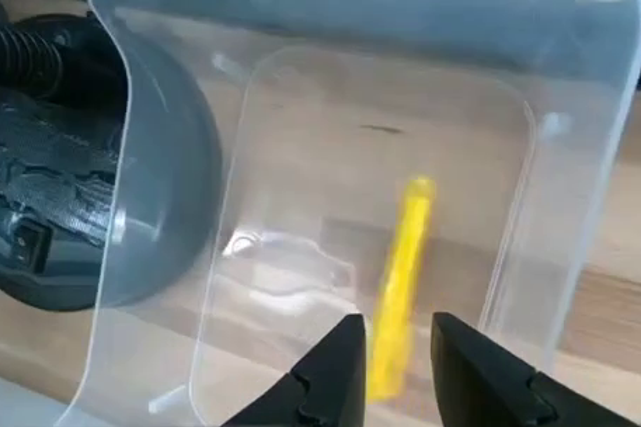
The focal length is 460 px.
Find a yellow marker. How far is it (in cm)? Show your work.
Location: (393, 339)
Edges: (382, 400), (416, 179)
Apparent span = √((416 − 382)² + (400 − 179)²) = 224 px
True span ≈ 9.0 cm
Depth = focal length × true span / apparent span = 460 × 9.0 / 224 = 18.5 cm
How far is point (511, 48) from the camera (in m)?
0.157
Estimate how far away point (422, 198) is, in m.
0.177
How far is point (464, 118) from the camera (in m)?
0.172
